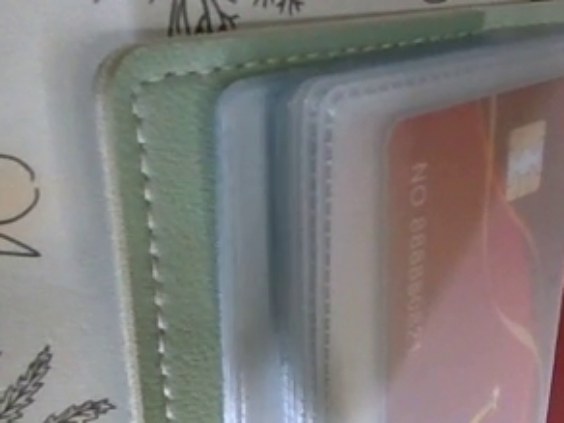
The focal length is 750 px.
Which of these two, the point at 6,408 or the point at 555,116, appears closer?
the point at 6,408

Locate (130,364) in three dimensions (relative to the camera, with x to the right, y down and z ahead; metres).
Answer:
(-0.017, 0.018, 0.091)

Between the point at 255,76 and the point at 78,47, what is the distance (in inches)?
0.77

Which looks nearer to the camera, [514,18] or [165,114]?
[165,114]

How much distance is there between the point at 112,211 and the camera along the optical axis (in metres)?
0.084

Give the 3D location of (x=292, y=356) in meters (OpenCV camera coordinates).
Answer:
(0.001, 0.017, 0.092)

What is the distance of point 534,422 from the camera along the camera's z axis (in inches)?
5.00

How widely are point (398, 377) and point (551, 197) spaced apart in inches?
1.43

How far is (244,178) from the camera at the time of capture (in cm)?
8.5

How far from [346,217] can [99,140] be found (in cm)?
2.8

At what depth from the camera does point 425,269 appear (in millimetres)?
97

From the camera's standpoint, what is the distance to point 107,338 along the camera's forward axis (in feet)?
0.293

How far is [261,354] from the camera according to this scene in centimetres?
9.2

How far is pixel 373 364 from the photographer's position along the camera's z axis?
0.316ft

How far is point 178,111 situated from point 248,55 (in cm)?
1.1

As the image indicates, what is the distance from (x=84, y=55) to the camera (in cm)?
7.8

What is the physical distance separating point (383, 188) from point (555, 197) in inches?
1.48

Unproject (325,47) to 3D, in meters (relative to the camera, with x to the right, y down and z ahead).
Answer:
(0.005, -0.020, 0.092)

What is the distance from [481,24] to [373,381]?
0.176ft

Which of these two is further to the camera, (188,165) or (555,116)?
(555,116)

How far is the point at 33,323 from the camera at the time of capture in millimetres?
84
